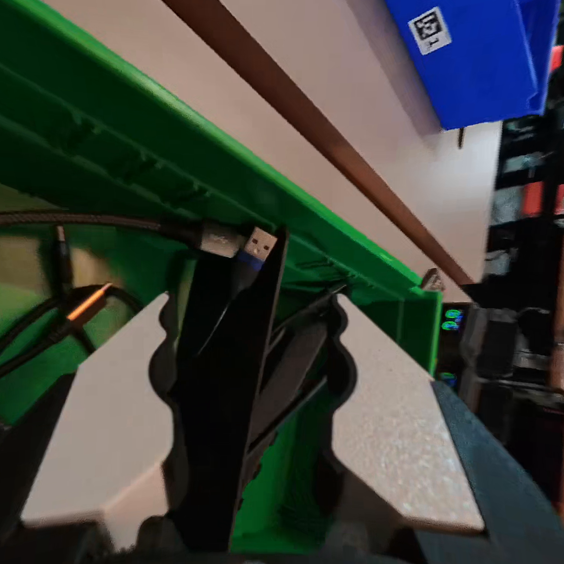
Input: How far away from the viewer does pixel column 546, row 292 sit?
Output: 157.6 centimetres
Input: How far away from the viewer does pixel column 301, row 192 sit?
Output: 16.3 centimetres
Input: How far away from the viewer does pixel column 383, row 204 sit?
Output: 45.2 centimetres
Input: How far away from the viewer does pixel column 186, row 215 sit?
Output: 17.9 centimetres
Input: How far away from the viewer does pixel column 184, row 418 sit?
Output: 18.9 centimetres
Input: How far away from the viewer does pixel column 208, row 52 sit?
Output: 26.0 centimetres
